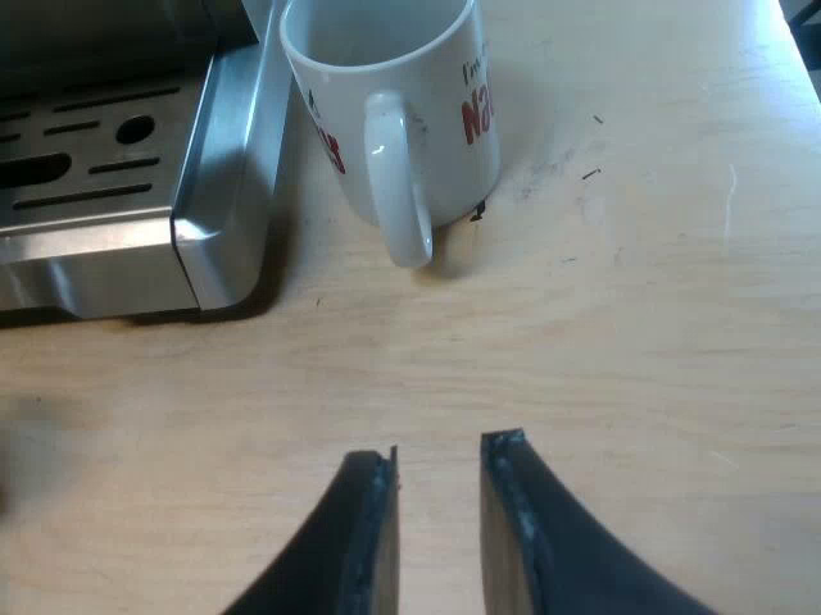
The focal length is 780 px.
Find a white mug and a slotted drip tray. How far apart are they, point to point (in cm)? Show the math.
White mug: at (391, 73), depth: about 29.6 cm
Slotted drip tray: at (93, 147), depth: about 36.0 cm
Difference in the image plane: about 13.9 cm
Depth difference = 36.0 - 29.6 = 6.4 cm
Total distance = sqrt(difference in the image plane^2 + depth difference^2) = sqrt(13.9^2 + 6.4^2) = 15.3 cm
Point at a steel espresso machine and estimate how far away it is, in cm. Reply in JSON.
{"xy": [144, 108], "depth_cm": 37.0}
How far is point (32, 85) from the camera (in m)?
0.400
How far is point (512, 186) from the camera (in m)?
0.376
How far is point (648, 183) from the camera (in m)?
0.361
